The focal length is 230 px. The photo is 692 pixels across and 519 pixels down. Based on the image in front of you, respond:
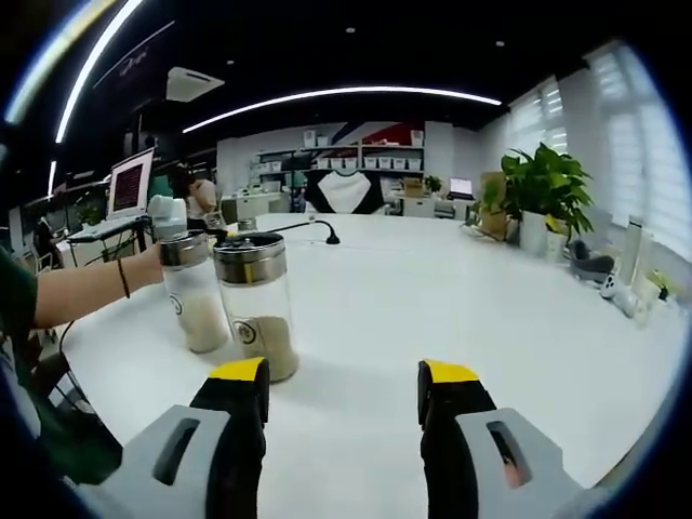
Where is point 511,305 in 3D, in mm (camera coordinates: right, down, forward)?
(261, 72, 280)

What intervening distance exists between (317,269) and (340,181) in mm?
1036

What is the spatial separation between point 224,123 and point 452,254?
20.736 ft

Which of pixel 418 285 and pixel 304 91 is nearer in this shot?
pixel 418 285

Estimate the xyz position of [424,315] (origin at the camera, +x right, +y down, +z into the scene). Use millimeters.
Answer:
(104, 73, 277)

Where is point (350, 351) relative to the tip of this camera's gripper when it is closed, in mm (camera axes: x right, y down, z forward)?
(-4, 38, 89)

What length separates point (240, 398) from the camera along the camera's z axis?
0.072 meters

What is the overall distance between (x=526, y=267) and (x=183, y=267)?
644 millimetres

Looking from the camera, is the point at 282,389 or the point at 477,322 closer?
the point at 282,389

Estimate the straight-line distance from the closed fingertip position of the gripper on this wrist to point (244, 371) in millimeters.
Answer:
69

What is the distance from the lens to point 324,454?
0.110 m

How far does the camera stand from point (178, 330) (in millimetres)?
223

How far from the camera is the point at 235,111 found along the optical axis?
3.332 metres

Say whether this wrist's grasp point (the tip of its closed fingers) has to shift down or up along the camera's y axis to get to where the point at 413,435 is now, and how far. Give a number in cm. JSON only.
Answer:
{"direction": "down", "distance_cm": 7.1}

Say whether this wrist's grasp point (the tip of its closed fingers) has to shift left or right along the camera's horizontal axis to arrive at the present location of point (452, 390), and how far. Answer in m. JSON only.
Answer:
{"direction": "right", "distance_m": 0.029}

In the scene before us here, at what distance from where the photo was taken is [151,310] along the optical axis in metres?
0.254

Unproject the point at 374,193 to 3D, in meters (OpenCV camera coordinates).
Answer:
(0.183, -0.397, 1.320)

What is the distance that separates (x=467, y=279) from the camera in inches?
14.88

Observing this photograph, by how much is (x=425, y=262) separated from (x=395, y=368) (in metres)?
0.317

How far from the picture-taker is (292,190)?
12.729ft

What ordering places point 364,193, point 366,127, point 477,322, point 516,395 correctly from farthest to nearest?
point 366,127 → point 364,193 → point 477,322 → point 516,395

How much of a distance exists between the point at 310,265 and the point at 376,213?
94.8cm

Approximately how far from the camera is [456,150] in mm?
4198

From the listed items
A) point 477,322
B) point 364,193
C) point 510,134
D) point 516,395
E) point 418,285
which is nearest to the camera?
point 516,395

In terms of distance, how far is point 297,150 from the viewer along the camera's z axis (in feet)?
15.992

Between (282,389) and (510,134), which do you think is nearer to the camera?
(282,389)

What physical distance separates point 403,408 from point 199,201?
2537 millimetres
